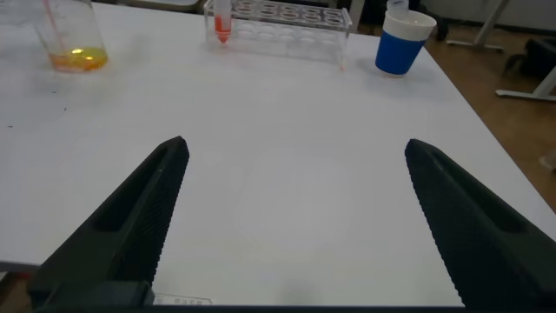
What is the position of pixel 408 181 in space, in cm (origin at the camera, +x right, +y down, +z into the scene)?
(15.0, 2.5, 31.6)

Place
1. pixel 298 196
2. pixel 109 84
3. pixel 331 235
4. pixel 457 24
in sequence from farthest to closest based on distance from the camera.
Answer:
pixel 457 24 > pixel 109 84 > pixel 298 196 > pixel 331 235

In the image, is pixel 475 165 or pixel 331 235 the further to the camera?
pixel 475 165

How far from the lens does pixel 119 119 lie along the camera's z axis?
348 millimetres

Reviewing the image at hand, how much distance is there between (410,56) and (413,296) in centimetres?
37.8

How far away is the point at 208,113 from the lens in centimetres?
37.3

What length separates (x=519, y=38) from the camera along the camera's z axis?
3.056m

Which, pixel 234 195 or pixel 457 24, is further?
pixel 457 24

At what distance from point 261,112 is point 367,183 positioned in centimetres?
16.9

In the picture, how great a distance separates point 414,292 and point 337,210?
0.093 meters

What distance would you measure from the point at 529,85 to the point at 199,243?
2954mm

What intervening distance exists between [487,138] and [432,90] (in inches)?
4.94

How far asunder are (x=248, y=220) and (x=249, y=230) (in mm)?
11

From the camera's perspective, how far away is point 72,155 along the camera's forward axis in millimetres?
300

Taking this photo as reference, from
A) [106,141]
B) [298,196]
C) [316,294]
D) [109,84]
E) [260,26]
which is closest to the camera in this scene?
[316,294]

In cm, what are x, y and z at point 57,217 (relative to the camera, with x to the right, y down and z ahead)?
(-19.2, 5.1, 24.6)

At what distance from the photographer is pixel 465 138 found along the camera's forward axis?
384mm

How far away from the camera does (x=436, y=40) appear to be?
274.7 cm

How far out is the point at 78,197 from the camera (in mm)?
262

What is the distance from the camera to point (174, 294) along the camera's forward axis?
210mm

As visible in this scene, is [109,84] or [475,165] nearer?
[475,165]

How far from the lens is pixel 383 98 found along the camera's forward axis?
1.446 ft

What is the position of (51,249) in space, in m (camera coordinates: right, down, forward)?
(-0.181, 0.072, 0.225)
